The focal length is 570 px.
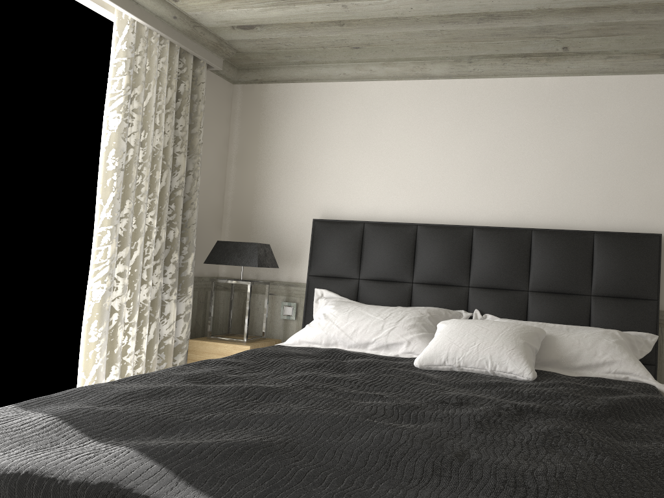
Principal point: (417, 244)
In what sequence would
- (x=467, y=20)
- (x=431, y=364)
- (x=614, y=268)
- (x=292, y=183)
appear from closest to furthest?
(x=431, y=364) → (x=467, y=20) → (x=614, y=268) → (x=292, y=183)

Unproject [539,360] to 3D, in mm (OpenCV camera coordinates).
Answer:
(676, 640, 3122)

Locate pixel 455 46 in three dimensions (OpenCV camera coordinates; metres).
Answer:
(0.26, -1.31, 3.75)

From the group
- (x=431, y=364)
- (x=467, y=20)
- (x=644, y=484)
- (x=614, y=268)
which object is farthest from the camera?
(x=614, y=268)

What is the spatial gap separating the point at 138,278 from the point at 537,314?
251 cm

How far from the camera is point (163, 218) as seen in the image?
3663mm

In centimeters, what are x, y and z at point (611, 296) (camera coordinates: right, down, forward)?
(124, 33, 361)

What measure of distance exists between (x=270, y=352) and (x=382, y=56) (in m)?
2.19

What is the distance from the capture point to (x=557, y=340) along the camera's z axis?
125 inches

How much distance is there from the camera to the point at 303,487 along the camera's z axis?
1.31 metres

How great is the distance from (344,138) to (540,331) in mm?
2112

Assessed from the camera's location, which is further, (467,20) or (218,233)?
(218,233)

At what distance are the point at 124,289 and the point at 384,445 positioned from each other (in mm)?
2450

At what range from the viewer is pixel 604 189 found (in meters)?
3.79

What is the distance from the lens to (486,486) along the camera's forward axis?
1.38 m

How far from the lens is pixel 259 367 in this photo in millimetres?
2751

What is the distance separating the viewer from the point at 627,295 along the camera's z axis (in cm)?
359

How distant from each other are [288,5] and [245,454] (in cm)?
270

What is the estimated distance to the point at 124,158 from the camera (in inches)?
131

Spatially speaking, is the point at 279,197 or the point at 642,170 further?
the point at 279,197

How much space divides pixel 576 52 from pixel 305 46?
1.83 metres

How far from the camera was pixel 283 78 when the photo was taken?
4.38m
